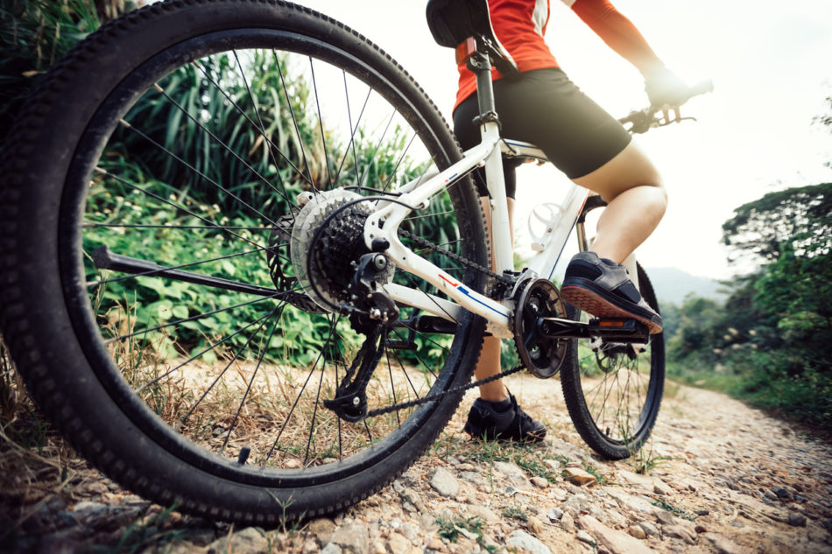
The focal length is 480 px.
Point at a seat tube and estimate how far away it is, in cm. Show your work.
Location: (492, 164)
Endpoints: (480, 52), (504, 270)
Size in pixels = √((504 - 480)² + (270 - 52)²) = 219 px
Physical size ≈ 54.9 cm
Distance = focal length × physical size / size in pixels = 480 × 54.9 / 219 = 120.3 cm
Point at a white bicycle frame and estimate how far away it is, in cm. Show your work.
Location: (497, 234)
Endpoints: (389, 293), (576, 185)
Size in pixels = √((576 - 389)² + (293 - 185)²) = 216 px
Physical size ≈ 51.3 cm
Distance = focal length × physical size / size in pixels = 480 × 51.3 / 216 = 114.0 cm
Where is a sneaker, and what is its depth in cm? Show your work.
Location: (606, 291)
Endpoints: (567, 267), (661, 324)
Size in pixels = √((661 - 567)² + (324 - 267)²) = 110 px
Physical size ≈ 25.7 cm
Distance = focal length × physical size / size in pixels = 480 × 25.7 / 110 = 112.1 cm
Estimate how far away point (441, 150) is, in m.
1.120
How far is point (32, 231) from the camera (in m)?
0.648
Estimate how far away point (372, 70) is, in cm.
99.7
